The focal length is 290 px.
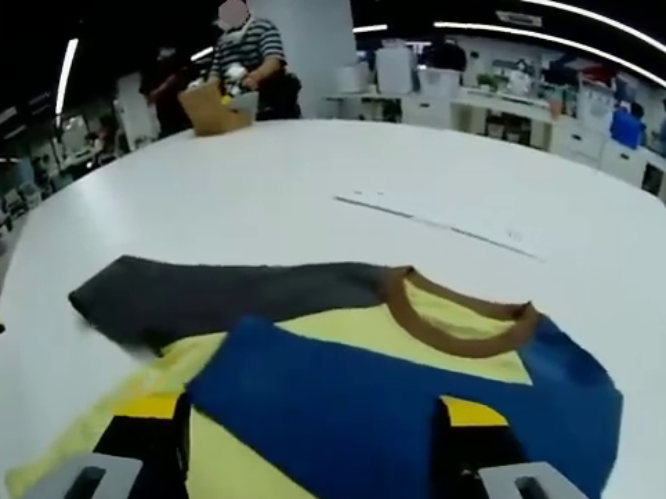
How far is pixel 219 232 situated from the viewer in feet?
1.203

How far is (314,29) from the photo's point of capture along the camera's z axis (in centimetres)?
238.1

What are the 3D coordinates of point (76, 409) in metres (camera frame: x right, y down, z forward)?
(-0.204, 0.130, 0.141)

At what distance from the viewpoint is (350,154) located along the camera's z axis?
0.609 metres

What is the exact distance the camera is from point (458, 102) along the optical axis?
188.8 cm

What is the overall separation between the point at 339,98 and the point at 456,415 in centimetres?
288.1

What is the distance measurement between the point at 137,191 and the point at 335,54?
287.9 cm

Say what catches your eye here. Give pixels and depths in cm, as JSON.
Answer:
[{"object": "thin pale strip", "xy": [429, 221], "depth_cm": 34.9}, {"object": "striped shirt", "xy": [243, 46], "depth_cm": 126.2}, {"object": "cardboard box", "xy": [203, 111], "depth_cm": 108.7}, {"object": "brown collar", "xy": [456, 322], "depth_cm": 20.8}]

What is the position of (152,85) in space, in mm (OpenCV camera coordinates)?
(-1333, -1288, 1668)

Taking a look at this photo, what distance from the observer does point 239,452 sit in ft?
0.412

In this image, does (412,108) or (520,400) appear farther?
(412,108)

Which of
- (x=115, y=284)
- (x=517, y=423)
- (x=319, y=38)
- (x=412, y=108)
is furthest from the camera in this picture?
(x=319, y=38)

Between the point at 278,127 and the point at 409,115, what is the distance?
150.0cm

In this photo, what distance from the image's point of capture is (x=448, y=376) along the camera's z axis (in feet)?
0.540

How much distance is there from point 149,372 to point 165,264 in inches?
6.40

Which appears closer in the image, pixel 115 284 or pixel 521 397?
pixel 521 397

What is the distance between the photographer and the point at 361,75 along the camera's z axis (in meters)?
2.320

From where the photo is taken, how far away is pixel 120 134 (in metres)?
3.628
